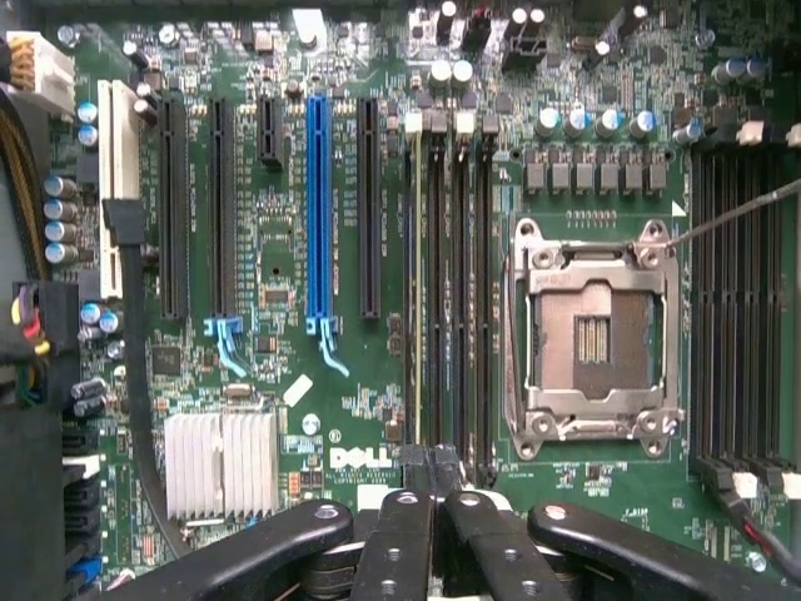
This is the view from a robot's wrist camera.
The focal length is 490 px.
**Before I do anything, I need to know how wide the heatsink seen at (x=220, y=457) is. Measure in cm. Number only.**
4.6

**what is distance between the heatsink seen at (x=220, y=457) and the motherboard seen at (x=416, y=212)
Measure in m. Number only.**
0.131

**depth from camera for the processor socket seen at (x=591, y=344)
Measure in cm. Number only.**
21.4

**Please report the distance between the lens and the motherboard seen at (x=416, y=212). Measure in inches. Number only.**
8.1

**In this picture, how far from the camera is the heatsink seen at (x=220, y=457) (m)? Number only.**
0.205

